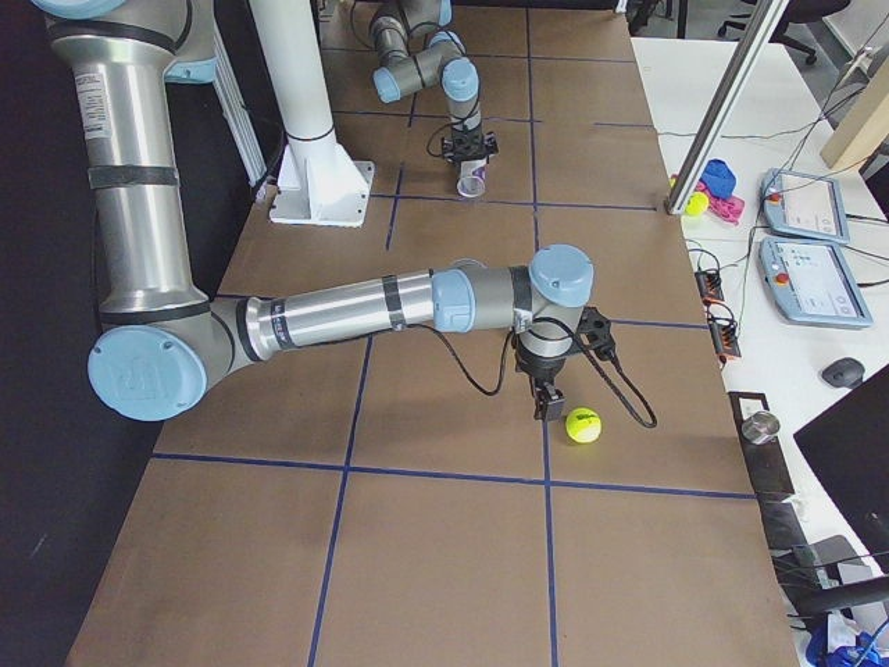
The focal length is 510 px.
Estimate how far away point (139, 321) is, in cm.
56.2
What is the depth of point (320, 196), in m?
1.401
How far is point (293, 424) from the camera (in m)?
1.075
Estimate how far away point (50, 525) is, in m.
0.901
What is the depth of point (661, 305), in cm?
125.8
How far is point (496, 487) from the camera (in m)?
1.001
